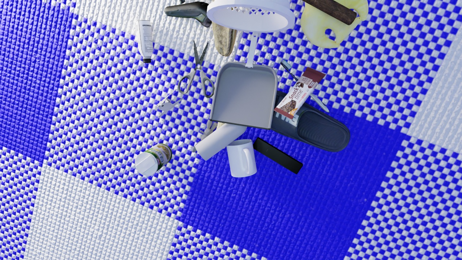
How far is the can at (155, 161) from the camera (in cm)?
95.9
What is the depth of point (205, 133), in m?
0.951
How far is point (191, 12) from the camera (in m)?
0.872
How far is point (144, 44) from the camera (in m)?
0.917
